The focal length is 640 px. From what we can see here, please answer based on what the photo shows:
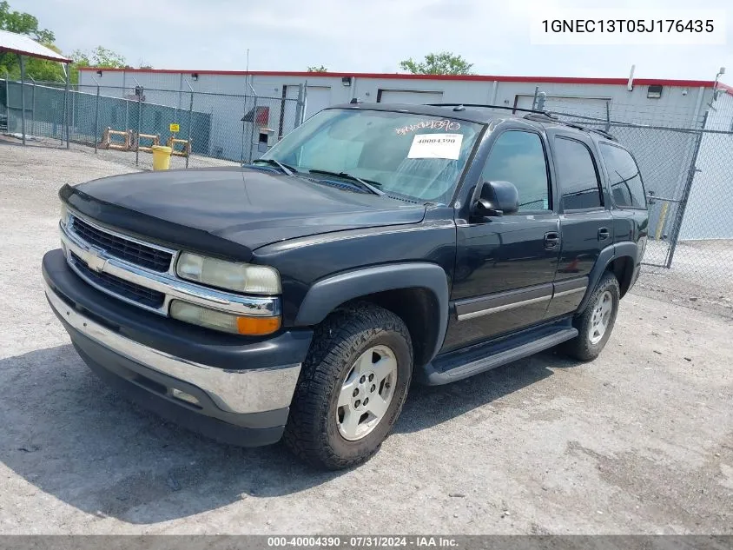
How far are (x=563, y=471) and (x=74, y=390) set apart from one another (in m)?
2.87

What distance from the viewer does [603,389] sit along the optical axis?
5093 mm

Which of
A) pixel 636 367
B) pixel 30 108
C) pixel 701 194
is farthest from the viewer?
pixel 30 108

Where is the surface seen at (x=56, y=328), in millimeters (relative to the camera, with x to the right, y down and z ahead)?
(-2251, 391, 4662)

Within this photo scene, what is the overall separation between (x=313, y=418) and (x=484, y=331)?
1.50 m

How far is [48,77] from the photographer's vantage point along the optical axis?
52955 mm

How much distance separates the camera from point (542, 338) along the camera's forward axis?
15.5ft

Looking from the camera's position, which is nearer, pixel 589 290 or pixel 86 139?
pixel 589 290

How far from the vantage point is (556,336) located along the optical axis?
485 cm

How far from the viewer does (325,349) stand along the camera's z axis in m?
2.94

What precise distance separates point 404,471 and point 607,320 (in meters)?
3.22

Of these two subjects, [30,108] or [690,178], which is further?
[30,108]

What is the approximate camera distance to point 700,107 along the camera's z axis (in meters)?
15.4

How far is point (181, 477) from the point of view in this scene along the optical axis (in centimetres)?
305

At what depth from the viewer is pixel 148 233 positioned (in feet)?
9.30

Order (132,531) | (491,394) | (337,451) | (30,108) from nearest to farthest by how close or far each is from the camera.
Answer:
(132,531) → (337,451) → (491,394) → (30,108)

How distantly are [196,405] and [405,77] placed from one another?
20949 millimetres

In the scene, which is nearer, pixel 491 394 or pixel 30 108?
pixel 491 394

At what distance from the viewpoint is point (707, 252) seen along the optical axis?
15049 mm

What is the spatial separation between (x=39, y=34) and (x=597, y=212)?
72551mm

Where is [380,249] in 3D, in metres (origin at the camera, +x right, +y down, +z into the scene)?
(0.07, -0.12, 3.08)

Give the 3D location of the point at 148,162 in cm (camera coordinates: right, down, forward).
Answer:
(-685, -354, 2010)

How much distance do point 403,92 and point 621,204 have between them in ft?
60.1
